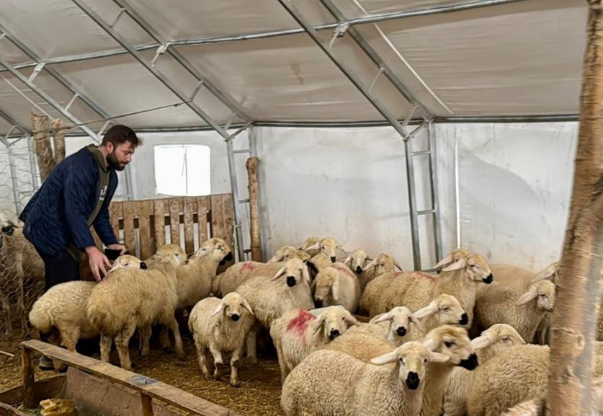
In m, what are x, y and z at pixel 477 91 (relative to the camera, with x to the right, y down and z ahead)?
(1.59, -1.06, 6.48)

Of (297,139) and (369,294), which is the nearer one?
(369,294)

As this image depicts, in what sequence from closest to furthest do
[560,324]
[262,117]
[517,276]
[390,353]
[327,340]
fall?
[560,324], [390,353], [327,340], [517,276], [262,117]

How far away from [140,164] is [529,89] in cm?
670

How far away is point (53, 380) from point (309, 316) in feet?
6.32

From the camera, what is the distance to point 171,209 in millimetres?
8792

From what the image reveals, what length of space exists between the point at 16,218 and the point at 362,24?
8105 millimetres

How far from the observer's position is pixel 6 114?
12982mm

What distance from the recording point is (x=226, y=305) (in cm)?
588

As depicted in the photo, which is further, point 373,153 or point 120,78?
point 120,78

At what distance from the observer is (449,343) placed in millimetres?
3927

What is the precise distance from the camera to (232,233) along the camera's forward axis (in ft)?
29.8

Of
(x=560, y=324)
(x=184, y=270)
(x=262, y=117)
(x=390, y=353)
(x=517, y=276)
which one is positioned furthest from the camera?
(x=262, y=117)

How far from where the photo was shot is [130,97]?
9.96 meters

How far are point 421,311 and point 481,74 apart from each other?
2.29m

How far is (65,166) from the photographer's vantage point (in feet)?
20.8

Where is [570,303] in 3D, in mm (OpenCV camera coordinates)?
(777, 276, 2086)

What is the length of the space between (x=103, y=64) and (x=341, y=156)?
353 cm

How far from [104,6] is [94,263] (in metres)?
3.39

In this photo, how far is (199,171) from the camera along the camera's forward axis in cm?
1025

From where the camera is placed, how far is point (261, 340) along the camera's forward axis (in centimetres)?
691

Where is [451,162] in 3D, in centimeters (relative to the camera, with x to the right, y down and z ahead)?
(153, -46, 729)
